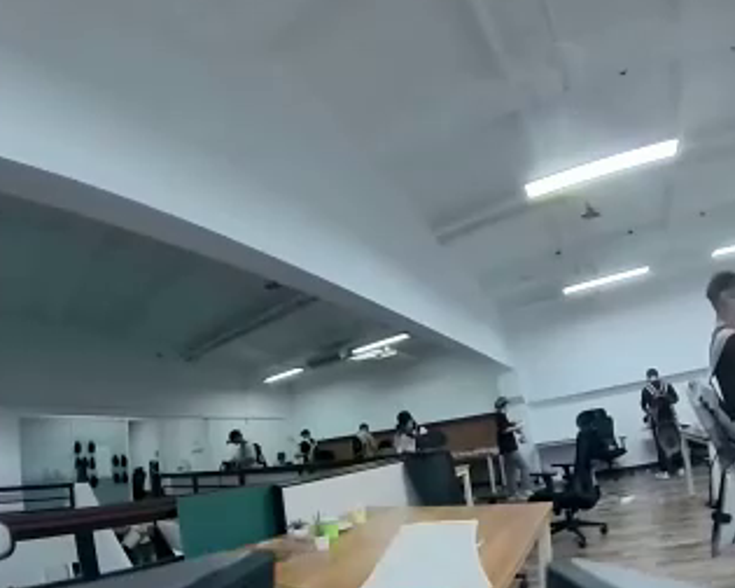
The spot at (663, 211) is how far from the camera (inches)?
145.2 inches
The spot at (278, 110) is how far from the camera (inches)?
93.6 inches
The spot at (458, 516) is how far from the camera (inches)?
47.8 inches
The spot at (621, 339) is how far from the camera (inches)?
179.1 inches
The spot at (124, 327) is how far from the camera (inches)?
213.9 inches
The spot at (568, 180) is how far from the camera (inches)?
95.8 inches
